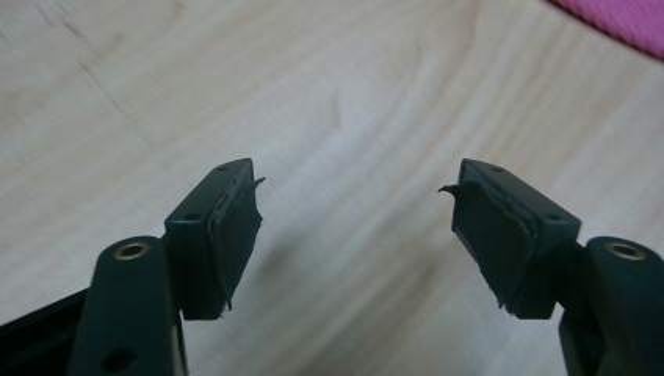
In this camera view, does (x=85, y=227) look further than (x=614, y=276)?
Yes

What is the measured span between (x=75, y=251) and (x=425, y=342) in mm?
119

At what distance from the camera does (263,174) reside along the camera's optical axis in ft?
0.41

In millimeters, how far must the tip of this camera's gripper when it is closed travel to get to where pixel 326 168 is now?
22

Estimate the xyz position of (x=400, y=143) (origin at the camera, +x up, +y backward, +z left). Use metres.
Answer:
(0.018, -0.133, -0.026)

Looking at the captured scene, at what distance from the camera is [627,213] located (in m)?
0.12

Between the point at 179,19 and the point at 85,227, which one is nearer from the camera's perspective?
the point at 85,227

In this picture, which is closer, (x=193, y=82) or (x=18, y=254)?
(x=18, y=254)

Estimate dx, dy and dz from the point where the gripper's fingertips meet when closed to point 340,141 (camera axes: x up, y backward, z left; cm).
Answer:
(2.0, -2.1, 0.7)

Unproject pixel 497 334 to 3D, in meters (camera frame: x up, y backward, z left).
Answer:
(-0.046, -0.106, -0.052)

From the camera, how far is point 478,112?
14.0cm

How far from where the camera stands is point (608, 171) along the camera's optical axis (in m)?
0.13

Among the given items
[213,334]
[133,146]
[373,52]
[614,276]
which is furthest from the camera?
[373,52]

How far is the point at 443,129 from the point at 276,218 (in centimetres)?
7.5

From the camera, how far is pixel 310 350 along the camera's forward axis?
0.340 feet

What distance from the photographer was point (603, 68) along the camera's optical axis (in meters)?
0.15

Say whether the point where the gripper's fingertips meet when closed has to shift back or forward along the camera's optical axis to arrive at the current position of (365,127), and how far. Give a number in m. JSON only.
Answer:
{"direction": "forward", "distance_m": 0.024}

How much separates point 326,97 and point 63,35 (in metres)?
0.12

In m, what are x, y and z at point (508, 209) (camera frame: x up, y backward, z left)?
(-0.005, -0.077, -0.040)

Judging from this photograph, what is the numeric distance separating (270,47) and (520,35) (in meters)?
0.12

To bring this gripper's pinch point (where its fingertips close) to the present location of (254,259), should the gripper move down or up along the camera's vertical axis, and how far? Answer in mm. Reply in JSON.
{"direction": "down", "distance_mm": 22}

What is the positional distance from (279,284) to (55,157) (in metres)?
0.10

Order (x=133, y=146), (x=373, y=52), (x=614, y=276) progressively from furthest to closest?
(x=373, y=52), (x=133, y=146), (x=614, y=276)

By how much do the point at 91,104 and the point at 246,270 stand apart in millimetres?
96

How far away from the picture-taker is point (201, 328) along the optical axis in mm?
105

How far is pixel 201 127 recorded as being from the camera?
13.4 cm

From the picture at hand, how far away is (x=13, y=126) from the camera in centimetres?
13.2
